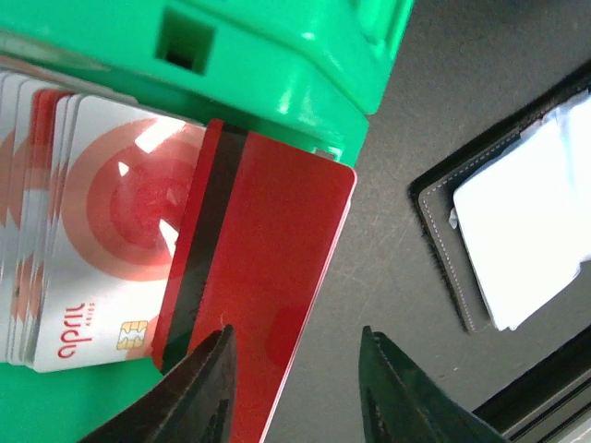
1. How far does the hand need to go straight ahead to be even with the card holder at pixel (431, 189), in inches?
Approx. 3.1 in.
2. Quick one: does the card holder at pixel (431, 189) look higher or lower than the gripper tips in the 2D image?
The card holder at pixel (431, 189) is higher in the 2D image.
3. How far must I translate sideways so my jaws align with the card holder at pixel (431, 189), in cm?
Around 5.8 cm right.
